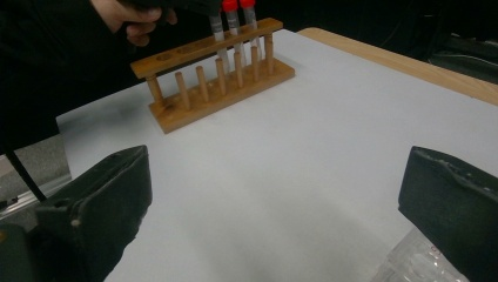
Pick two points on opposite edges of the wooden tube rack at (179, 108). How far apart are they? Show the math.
True size: about 20.4 cm
Edge pixels: (153, 96), (271, 44)
Size in the image = sqrt((271 - 153)^2 + (96 - 44)^2) = 129 px
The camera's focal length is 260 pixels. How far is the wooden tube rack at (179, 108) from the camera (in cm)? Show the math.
Distance = focal length * true size / size in the image = 260 * 20.4 / 129 = 41.1 cm
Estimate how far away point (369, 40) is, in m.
1.424
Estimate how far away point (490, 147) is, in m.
0.292
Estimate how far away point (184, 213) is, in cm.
26.5
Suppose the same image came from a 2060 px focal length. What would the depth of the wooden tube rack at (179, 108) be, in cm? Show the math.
Distance = focal length * true size / size in the image = 2060 * 20.4 / 129 = 325.8 cm
